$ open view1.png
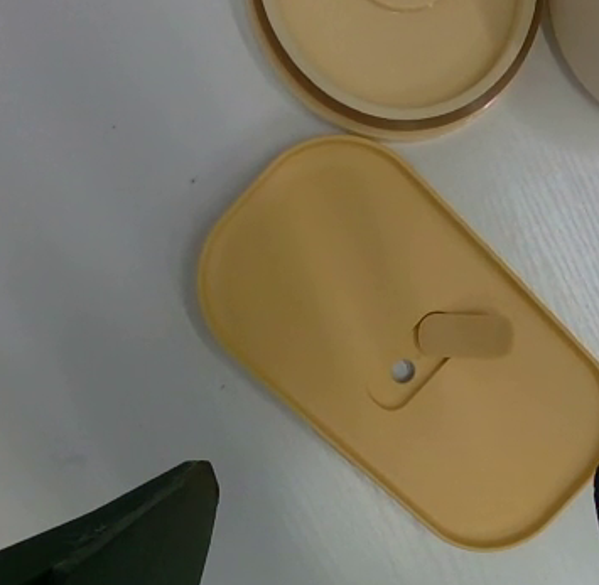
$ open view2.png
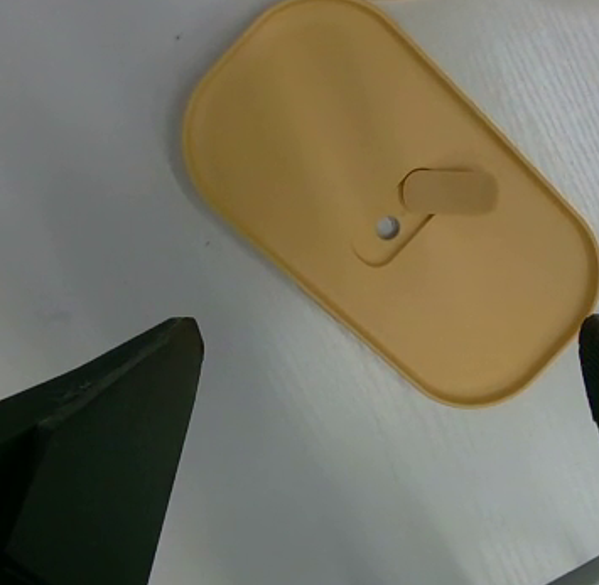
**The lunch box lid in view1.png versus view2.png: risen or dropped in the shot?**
dropped

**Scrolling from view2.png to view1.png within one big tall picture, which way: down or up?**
up

